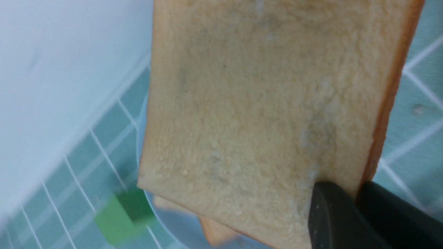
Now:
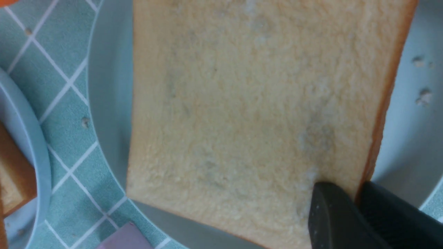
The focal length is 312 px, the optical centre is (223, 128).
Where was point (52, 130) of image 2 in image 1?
hidden
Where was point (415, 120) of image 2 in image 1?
out of view
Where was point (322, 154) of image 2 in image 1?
moved
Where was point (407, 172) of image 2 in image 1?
out of view
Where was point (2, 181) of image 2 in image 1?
hidden
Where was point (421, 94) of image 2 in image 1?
out of view
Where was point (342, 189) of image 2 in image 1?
on the gripper
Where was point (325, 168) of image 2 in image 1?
moved
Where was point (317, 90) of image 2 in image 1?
moved
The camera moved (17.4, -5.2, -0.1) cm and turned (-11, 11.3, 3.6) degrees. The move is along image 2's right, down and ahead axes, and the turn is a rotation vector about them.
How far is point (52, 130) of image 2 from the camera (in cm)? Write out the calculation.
Match in image 1: hidden, so can't triangulate
Depth by eye ≈ 22.4 cm
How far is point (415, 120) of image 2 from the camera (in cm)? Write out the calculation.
Match in image 1: out of view, so can't triangulate
Depth by eye ≈ 15.9 cm
